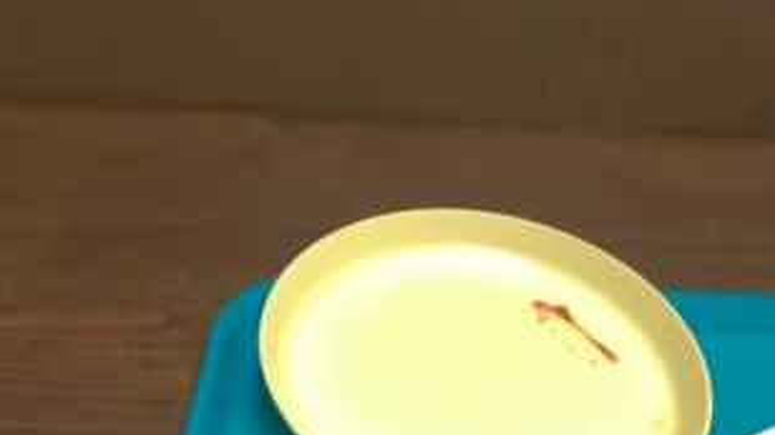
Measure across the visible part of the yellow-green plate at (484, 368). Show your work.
Actual size ≈ 18.6 cm
Edges: (262, 335), (711, 410)
Apparent size = √((711 − 262)² + (410 − 335)²) = 455 px
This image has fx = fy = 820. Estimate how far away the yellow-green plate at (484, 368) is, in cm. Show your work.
Depth = focal length × actual size ÷ apparent size = 820 × 18.6 ÷ 455 = 33.5 cm
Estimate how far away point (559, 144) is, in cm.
59.8
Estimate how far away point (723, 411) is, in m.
0.357
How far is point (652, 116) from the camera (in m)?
0.625
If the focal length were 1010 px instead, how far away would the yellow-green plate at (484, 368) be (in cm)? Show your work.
Depth = focal length × actual size ÷ apparent size = 1010 × 18.6 ÷ 455 = 41.3 cm
